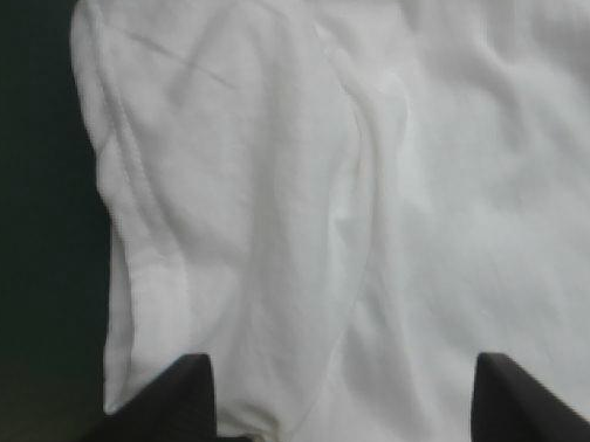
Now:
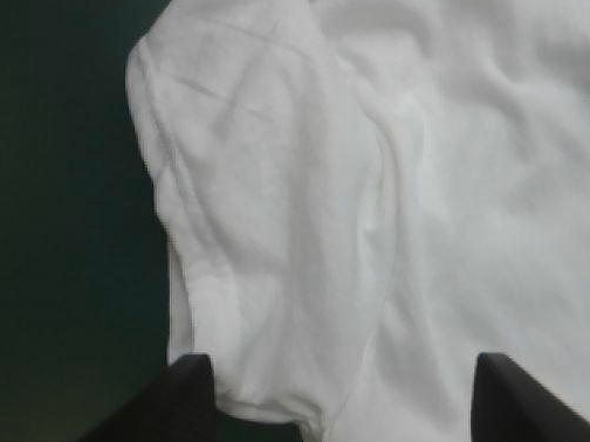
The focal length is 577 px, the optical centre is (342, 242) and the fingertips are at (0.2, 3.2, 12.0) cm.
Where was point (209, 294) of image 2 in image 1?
[155, 286]
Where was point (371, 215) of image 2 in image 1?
[345, 203]
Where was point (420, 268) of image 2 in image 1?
[397, 265]
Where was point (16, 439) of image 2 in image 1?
out of view
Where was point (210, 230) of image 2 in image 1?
[159, 212]
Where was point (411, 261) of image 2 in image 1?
[387, 256]
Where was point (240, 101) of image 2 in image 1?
[200, 62]
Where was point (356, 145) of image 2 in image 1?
[331, 121]
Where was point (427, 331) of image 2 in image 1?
[401, 336]
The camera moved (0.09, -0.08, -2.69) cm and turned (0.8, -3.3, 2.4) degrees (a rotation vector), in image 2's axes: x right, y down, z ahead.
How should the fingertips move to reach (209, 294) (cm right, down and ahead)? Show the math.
Same point in image 1: (155, 286)
Lens distortion: small, but there's too little parallax to triangulate reliably
Depth by eye: about 22.6 cm
Right of the camera = (x - centre x) * depth / focal length = (209 - 342) * 22.6 / 577 = -5.2 cm
Down from the camera = (y - centre y) * depth / focal length = (294 - 242) * 22.6 / 577 = 2.0 cm
From the fingertips = (right, down, depth) - fingertips = (-5.2, 2.0, 22.6) - (0.2, 3.2, 12.0) = (-5.4, -1.2, 10.6) cm
Would closing now pinch that exact spot? no
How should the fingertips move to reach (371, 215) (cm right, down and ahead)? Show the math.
Same point in image 1: (345, 203)
Lens distortion: small
Corrected for the turn = (345, 203) rotated by (-0.8, 3.3, -2.4) degrees = (377, 210)
Disparity in x = 377 - 371 = 6 px, too small to triangulate
Depth by eye: about 22.6 cm
Right of the camera = (x - centre x) * depth / focal length = (371 - 342) * 22.6 / 577 = 1.1 cm
Down from the camera = (y - centre y) * depth / focal length = (215 - 242) * 22.6 / 577 = -1.1 cm
From the fingertips = (right, down, depth) - fingertips = (1.1, -1.1, 22.6) - (0.2, 3.2, 12.0) = (0.9, -4.3, 10.6) cm
Would closing now pinch that exact spot? no
